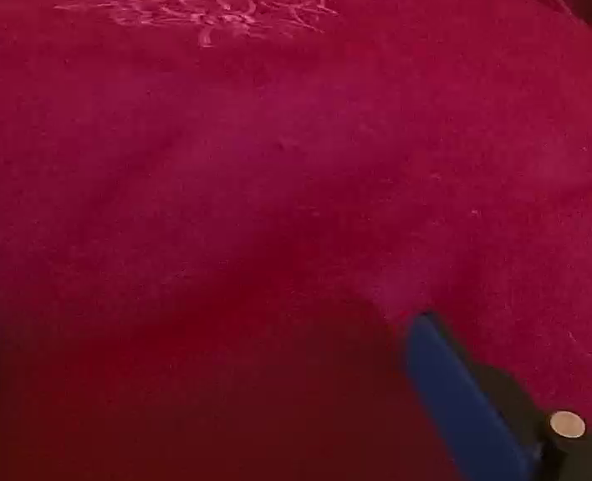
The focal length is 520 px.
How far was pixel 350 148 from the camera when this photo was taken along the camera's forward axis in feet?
0.53

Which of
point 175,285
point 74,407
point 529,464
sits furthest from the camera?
point 175,285

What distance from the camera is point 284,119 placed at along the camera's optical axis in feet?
0.51

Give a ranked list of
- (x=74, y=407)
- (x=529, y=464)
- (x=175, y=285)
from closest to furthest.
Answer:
(x=529, y=464) → (x=74, y=407) → (x=175, y=285)

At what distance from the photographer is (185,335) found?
119mm

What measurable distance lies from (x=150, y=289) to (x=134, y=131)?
0.05 metres

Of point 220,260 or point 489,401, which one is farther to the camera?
point 220,260

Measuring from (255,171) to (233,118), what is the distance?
0.060 feet

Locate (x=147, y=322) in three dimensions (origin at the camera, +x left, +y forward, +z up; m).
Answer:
(0.034, 0.118, -0.020)

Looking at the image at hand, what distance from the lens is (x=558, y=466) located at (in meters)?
0.07

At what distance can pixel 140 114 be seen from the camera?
0.14 meters

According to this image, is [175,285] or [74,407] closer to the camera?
[74,407]

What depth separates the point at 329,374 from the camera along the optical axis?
0.406 feet

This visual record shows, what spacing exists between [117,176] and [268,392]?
0.07m

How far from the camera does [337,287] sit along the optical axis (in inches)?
5.38

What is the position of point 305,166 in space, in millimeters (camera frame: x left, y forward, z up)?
(-3, 153, 22)

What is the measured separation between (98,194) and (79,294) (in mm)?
29

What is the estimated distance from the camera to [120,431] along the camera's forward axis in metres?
0.10

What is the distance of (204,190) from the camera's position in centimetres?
13.9

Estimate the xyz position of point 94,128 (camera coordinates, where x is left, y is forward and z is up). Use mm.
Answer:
(56, 135, 31)

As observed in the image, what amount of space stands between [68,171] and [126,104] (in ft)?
0.09

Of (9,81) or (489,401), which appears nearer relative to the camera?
(489,401)

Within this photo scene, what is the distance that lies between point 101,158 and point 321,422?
89 mm
